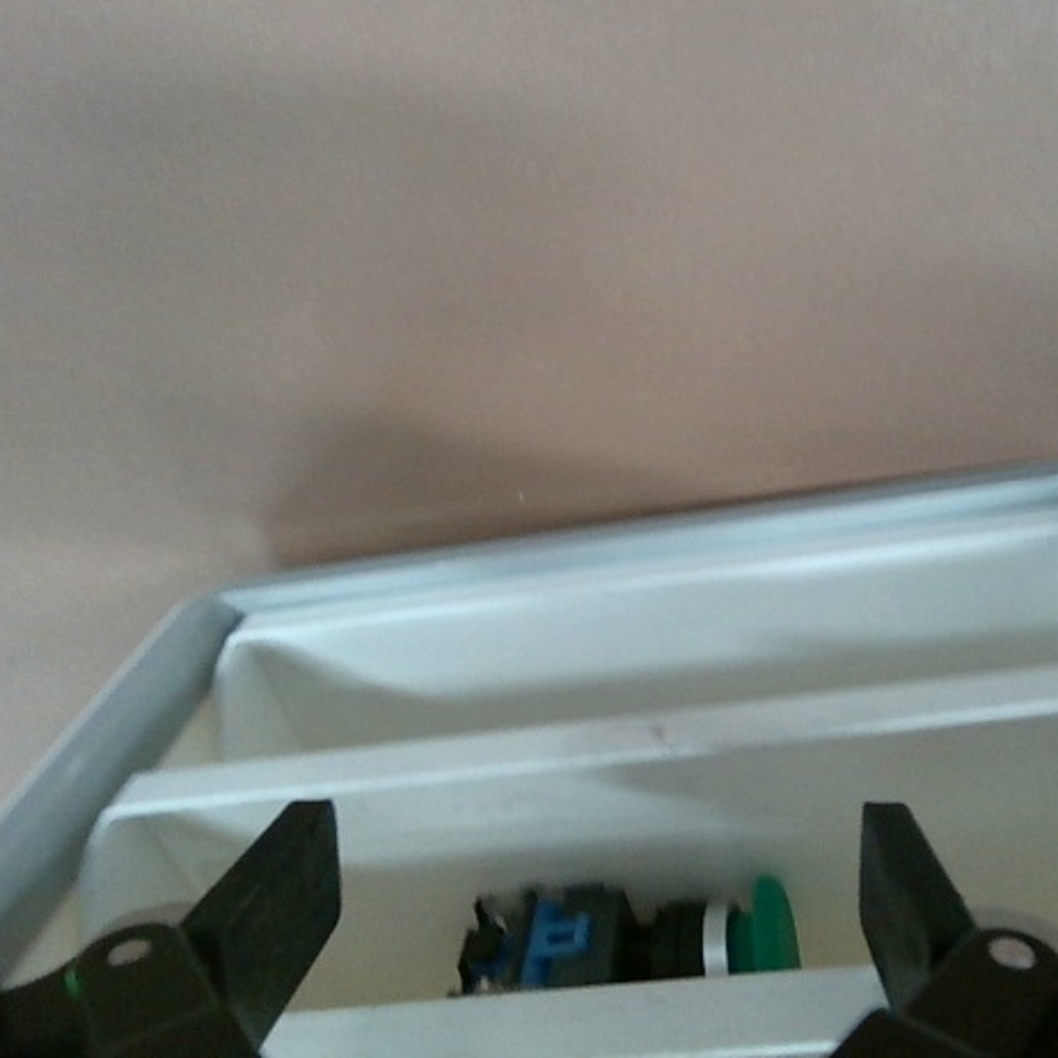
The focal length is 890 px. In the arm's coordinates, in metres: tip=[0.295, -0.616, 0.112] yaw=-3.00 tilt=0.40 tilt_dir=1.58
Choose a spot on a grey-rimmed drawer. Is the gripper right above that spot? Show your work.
Grey-rimmed drawer: pixel (674, 541)
Where the gripper would land: (614, 745)
Error right in the image ~ 0.010 m
Error up in the image ~ 0.009 m
Image right, in the arm's axes = (cos(yaw), sin(yaw)) = (cos(-3.00), sin(-3.00)) = (-0.990, -0.141)
Image up, in the arm's axes = (-sin(yaw), cos(yaw)) = (0.141, -0.990)
Move = error right * image right + error up * image up = 0.010 * (-0.990, -0.141) + 0.009 * (0.141, -0.990) = (-0.009, -0.010) m
New position = tip + move = (0.295, -0.616) + (-0.009, -0.010) = (0.286, -0.626) m
Length of the move = sqrt((-0.009)**2 + (-0.010)**2) = 0.013 m
Lined up (within 0.02 m)? 0.013 < 0.02, so yes
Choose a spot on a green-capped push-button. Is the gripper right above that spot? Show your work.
Green-capped push-button: pixel (637, 933)
Where the gripper would land: (614, 745)
Error right in the image ~ 0.004 m
Error up in the image ~ -0.051 m
Image right, in the arm's axes = (cos(yaw), sin(yaw)) = (cos(-3.00), sin(-3.00)) = (-0.990, -0.141)
Image up, in the arm's axes = (-sin(yaw), cos(yaw)) = (0.141, -0.990)
Move = error right * image right + error up * image up = 0.004 * (-0.990, -0.141) + (-0.051) * (0.141, -0.990) = (-0.011, 0.050) m
New position = tip + move = (0.295, -0.616) + (-0.011, 0.050) = (0.284, -0.566) m
Length of the move = sqrt((-0.011)**2 + 0.050**2) = 0.051 m
Lined up (within 0.02 m)? 0.051 >= 0.02, so no
